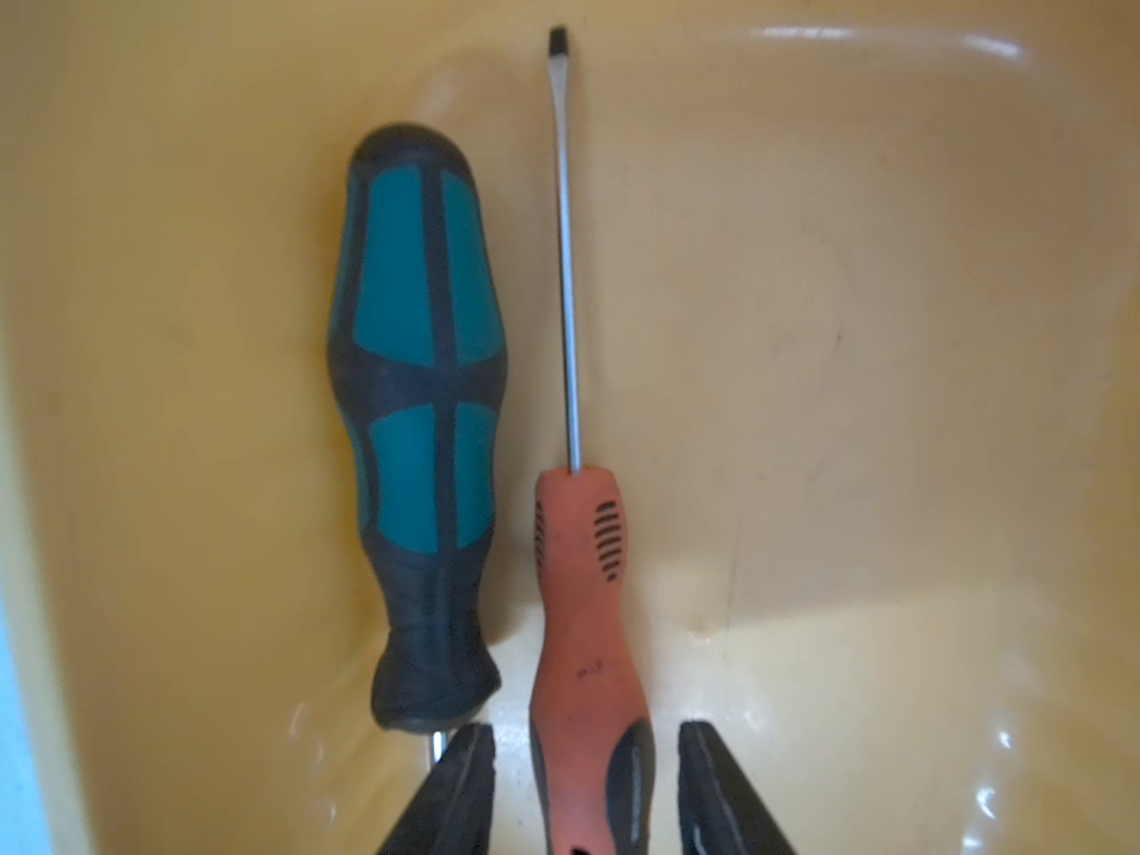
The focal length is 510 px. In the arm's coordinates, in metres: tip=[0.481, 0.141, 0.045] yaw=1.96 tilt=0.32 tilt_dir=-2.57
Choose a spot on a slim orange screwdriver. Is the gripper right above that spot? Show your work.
Slim orange screwdriver: at (587, 708)
Where the gripper would land: (589, 752)
Offset right in the image ≈ -0.001 m
Offset up in the image ≈ 0.011 m
Image right, in the arm's axes = (cos(yaw), sin(yaw)) = (cos(1.96), sin(1.96)) = (-0.379, 0.925)
Image up, in the arm's axes = (-sin(yaw), cos(yaw)) = (-0.925, -0.379)
Move = offset right × image right + offset up × image up = -0.001 × (-0.379, 0.925) + 0.011 × (-0.925, -0.379) = (-0.010, -0.005) m
New position = tip + move = (0.481, 0.141) + (-0.010, -0.005) = (0.471, 0.136) m
Distance to move = √((-0.010)² + (-0.005)²) = 0.011 m
Lined up (within 0.02 m)? 0.011 < 0.02, so yes
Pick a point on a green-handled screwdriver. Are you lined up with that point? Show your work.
Green-handled screwdriver: at (419, 354)
Where the gripper would land: (589, 752)
Offset right in the image ≈ -0.026 m
Offset up in the image ≈ 0.068 m
Image right, in the arm's axes = (cos(yaw), sin(yaw)) = (cos(1.96), sin(1.96)) = (-0.379, 0.925)
Image up, in the arm's axes = (-sin(yaw), cos(yaw)) = (-0.925, -0.379)
Move = offset right × image right + offset up × image up = -0.026 × (-0.379, 0.925) + 0.068 × (-0.925, -0.379) = (-0.053, -0.050) m
New position = tip + move = (0.481, 0.141) + (-0.053, -0.050) = (0.428, 0.091) m
Distance to move = √((-0.053)² + (-0.050)²) = 0.073 m
Lined up (within 0.02 m)? 0.073 ≥ 0.02, so no
